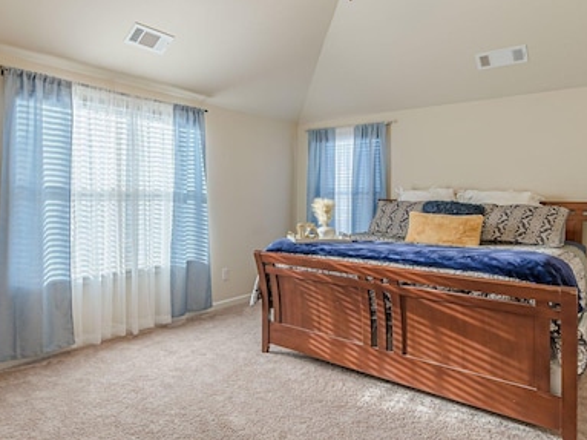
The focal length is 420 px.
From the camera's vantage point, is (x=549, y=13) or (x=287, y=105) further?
(x=287, y=105)

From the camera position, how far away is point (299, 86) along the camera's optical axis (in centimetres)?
462

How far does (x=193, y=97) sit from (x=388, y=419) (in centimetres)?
317

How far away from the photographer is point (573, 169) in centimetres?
407

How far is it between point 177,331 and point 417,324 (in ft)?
6.77

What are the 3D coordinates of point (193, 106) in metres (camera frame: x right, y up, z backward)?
(-1.00, 1.13, -4.04)

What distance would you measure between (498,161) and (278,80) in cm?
228

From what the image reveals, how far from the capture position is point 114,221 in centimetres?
332

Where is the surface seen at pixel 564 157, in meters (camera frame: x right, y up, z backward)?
(2.34, 0.57, -4.10)

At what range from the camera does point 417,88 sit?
443 cm

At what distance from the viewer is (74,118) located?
301cm

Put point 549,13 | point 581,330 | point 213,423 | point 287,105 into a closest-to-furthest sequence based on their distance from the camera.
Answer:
point 213,423 < point 581,330 < point 549,13 < point 287,105

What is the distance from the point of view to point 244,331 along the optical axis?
3.73 meters

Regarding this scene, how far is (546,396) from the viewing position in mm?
2276

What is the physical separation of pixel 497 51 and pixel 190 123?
2739 mm

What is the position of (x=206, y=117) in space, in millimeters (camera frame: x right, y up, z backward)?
(-919, 1064, -4227)

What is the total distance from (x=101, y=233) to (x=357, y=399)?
2216mm

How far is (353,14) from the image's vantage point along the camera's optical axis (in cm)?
365

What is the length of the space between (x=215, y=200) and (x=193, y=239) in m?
0.56

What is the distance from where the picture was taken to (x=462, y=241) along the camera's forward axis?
12.0 feet

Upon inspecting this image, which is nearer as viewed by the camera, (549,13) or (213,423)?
(213,423)

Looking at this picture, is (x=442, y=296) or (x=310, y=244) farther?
(x=310, y=244)

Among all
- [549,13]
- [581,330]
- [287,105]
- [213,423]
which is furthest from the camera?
[287,105]
